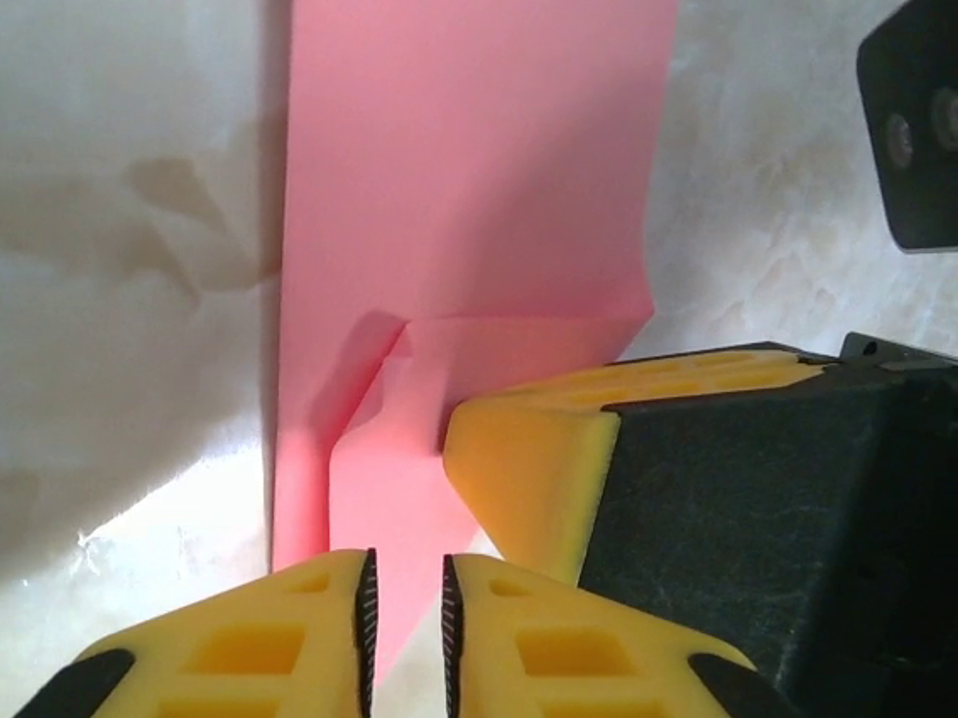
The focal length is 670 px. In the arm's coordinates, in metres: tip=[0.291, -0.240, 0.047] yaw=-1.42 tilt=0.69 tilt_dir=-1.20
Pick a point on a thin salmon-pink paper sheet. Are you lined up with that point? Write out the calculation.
Thin salmon-pink paper sheet: pixel (479, 73)
Going straight down, the gripper lands at: (292, 487)
Offset right in the picture ≈ 0.041 m
Offset up in the picture ≈ 0.072 m
Picture right, in the arm's axes = (cos(yaw), sin(yaw)) = (cos(-1.42), sin(-1.42)) = (0.150, -0.989)
Picture up, in the arm's axes = (-sin(yaw), cos(yaw)) = (0.989, 0.150)
Move = offset right × picture right + offset up × picture up = 0.041 × (0.150, -0.989) + 0.072 × (0.989, 0.150) = (0.077, -0.030) m
Target = tip + move = (0.291, -0.240) + (0.077, -0.030) = (0.368, -0.270) m
Length of the move = √(0.077² + (-0.030)²) = 0.083 m
Lined up (within 0.02 m)? 0.083 ≥ 0.02, so no
